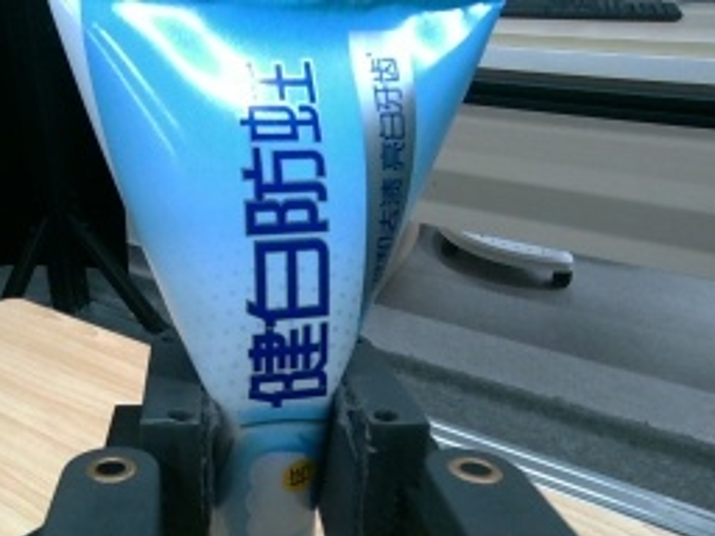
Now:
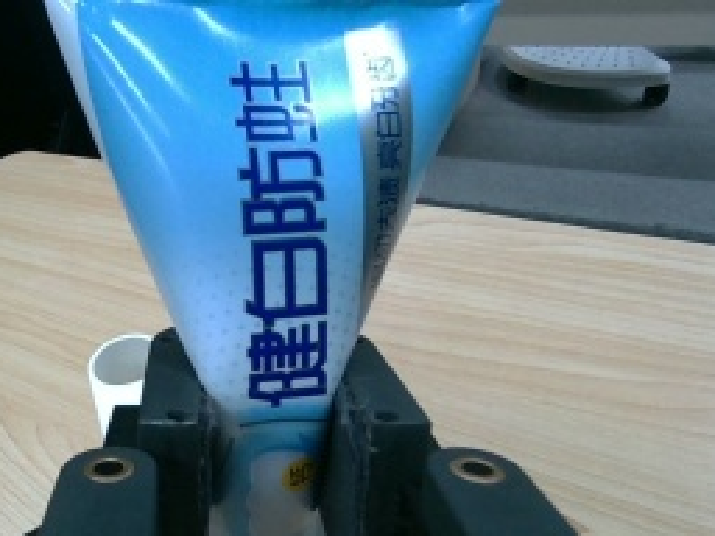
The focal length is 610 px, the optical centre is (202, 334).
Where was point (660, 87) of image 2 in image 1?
[565, 274]
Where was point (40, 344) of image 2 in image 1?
[20, 503]
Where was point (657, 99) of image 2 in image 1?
[562, 283]
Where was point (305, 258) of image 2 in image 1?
moved
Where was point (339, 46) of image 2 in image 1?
moved
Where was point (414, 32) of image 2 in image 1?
moved
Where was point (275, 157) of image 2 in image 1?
moved
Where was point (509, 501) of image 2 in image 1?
on the gripper
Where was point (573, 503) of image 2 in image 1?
out of view
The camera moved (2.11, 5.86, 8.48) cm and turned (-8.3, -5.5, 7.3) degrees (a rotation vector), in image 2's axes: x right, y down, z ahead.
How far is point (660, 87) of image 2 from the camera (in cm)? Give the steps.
In image 1: (565, 274)
Lens distortion: small
Corrected for the turn = (565, 274) rotated by (8.3, 5.5, -7.3) degrees = (645, 121)
Parallax in y = 121 − 87 = 34 px
Pixels from centre = 121 − 334 = -213 px
Depth = (focal length × move down − pixels from centre × move ahead) / parallax = (610 × 5.86 − (-213) × 8.48) / 34 = (3574.6 − (-1806.24)) / 34 = 5380.84 / 34 = 158.3 cm
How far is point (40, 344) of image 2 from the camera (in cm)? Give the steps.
In image 1: (20, 503)
Lens distortion: small
Corrected for the turn = (20, 503) rotated by (8.3, 5.5, -7.3) degrees = (103, 425)
Parallax in y = 425 − 344 = 81 px
Pixels from centre = 425 − 334 = 91 px
Depth = (focal length × move down − pixels from centre × move ahead) / parallax = (610 × 5.86 − 91 × 8.48) / 81 = (3574.6 − 771.68) / 81 = 2802.92 / 81 = 34.6 cm
